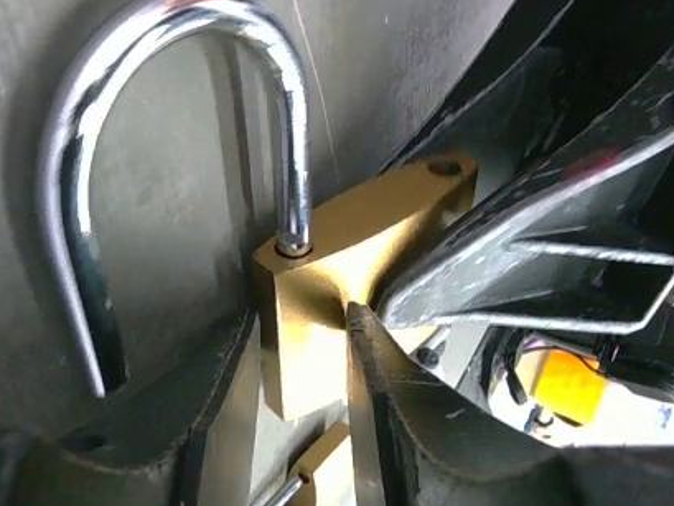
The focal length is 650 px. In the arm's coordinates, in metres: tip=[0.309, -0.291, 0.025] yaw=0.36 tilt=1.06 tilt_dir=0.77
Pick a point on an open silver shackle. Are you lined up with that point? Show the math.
Open silver shackle: pixel (70, 172)
Going straight down, the gripper lands at: (299, 321)
Error right in the image ≈ -0.049 m
Error up in the image ≈ 0.055 m
Image right, in the arm's axes = (cos(yaw), sin(yaw)) = (cos(0.36), sin(0.36)) = (0.936, 0.352)
Image up, in the arm's axes = (-sin(yaw), cos(yaw)) = (-0.352, 0.936)
Move = error right × image right + error up × image up = -0.049 × (0.936, 0.352) + 0.055 × (-0.352, 0.936) = (-0.065, 0.034) m
Goal = tip + move = (0.309, -0.291) + (-0.065, 0.034) = (0.244, -0.257) m
Length of the move = √((-0.065)² + 0.034²) = 0.073 m
Lined up (within 0.02 m)? 0.073 ≥ 0.02, so no
